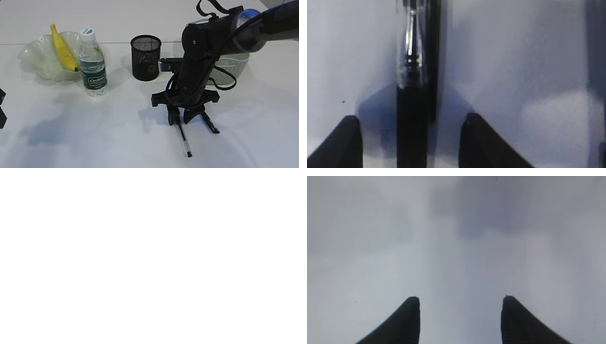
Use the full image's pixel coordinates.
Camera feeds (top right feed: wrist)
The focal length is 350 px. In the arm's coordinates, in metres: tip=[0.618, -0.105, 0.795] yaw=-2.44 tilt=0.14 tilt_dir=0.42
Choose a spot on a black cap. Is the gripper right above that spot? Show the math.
Black cap: at (413, 72)
Where the gripper would land: (408, 125)
Error right in the picture ≈ 0.002 m
Error up in the picture ≈ 0.023 m
Picture right, in the arm's axes = (cos(yaw), sin(yaw)) = (cos(-2.44), sin(-2.44)) = (-0.764, -0.645)
Picture up, in the arm's axes = (-sin(yaw), cos(yaw)) = (0.645, -0.764)
Move = error right · picture right + error up · picture up = 0.002 · (-0.764, -0.645) + 0.023 · (0.645, -0.764) = (0.013, -0.019) m
Goal = tip + move = (0.618, -0.105) + (0.013, -0.019) = (0.631, -0.124) m
Length of the move = √(0.013² + (-0.019)²) = 0.023 m
Lined up (within 0.02 m)? 0.023 ≥ 0.02, so no
